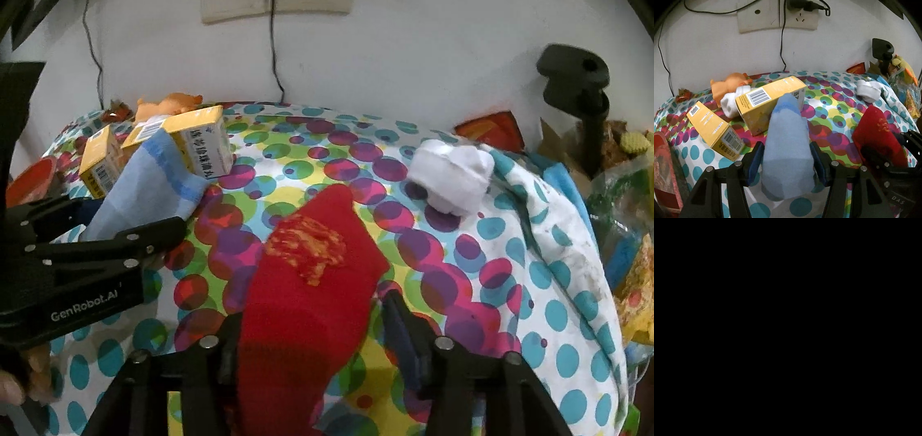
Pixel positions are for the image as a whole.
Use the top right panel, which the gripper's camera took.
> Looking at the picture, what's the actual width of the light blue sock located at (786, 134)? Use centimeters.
4.0 centimeters
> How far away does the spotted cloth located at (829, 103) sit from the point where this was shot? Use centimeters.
17.7 centimeters
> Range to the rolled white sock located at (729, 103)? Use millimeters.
124 millimeters
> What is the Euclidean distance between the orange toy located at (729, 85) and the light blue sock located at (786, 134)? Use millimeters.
140 millimeters
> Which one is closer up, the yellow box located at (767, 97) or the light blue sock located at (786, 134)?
the light blue sock
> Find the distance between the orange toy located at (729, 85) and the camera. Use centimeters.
15.5 centimeters
